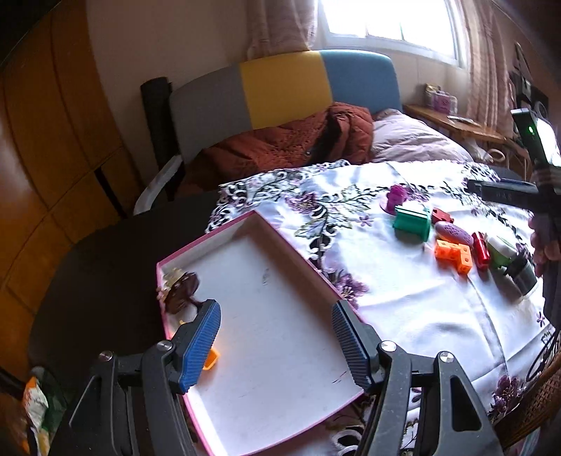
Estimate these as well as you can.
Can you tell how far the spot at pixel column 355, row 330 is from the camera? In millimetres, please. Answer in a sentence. I'd say 85 millimetres.
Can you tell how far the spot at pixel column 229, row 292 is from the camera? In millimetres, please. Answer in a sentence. I'd say 280 millimetres.
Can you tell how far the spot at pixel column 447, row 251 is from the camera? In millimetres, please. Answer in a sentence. I'd say 235 millimetres.
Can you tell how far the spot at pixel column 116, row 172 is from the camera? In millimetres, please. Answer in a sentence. I'd say 974 millimetres.
